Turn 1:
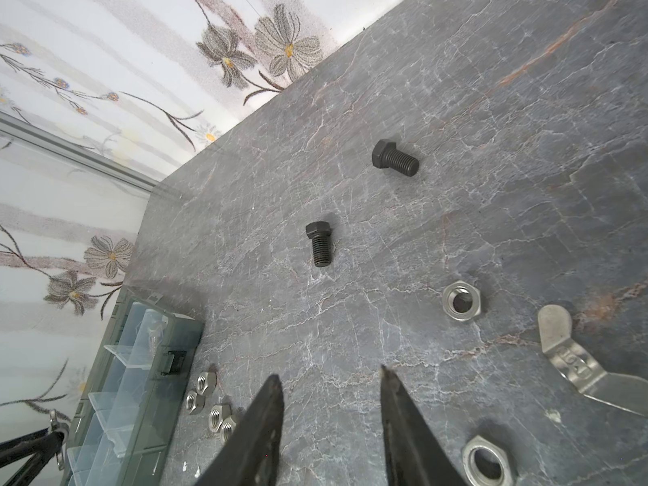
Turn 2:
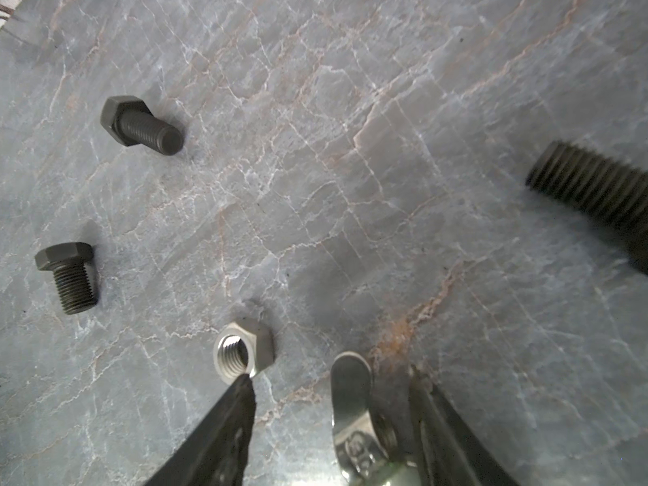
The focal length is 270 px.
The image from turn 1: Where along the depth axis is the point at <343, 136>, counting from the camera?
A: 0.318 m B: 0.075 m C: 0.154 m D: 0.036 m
A
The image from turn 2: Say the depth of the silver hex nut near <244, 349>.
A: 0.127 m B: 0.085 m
A
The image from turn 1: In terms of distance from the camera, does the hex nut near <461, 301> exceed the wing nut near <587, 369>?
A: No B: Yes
B
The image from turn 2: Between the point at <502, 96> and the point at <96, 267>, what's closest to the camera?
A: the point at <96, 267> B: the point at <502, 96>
B
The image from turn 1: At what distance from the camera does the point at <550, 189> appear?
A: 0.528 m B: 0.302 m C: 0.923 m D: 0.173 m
D
